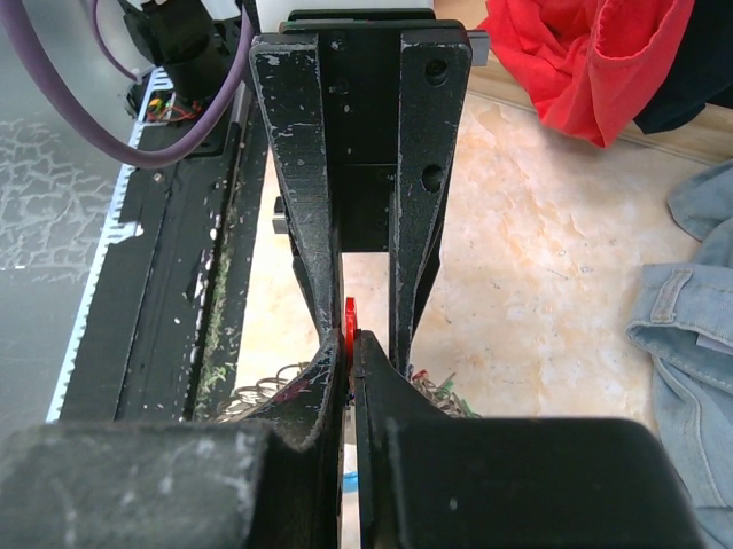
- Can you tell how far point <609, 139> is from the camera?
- 37.1 cm, roughly.
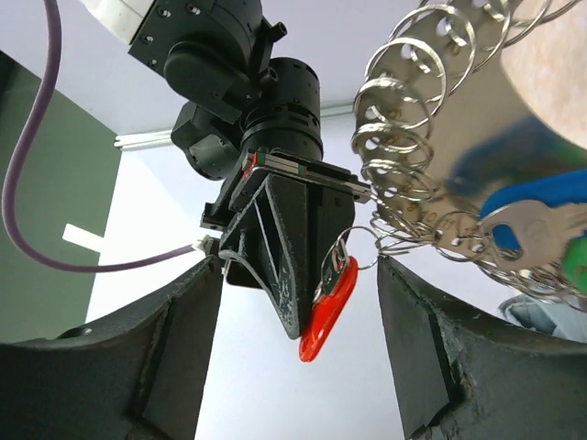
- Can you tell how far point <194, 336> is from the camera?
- 11.3 cm, roughly.
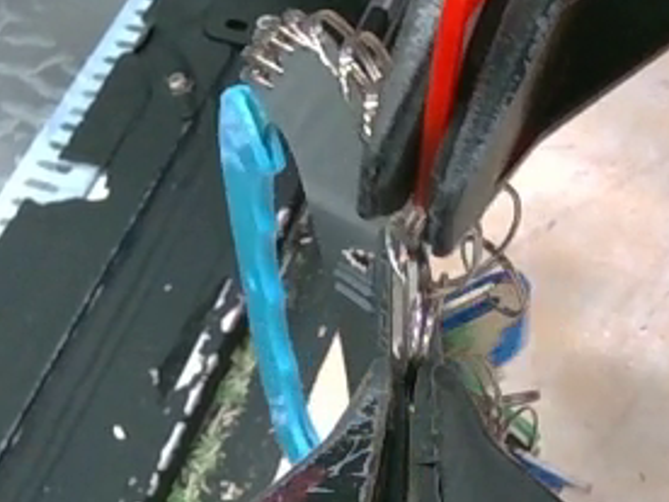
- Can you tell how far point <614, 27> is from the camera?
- 15.3 cm, roughly.
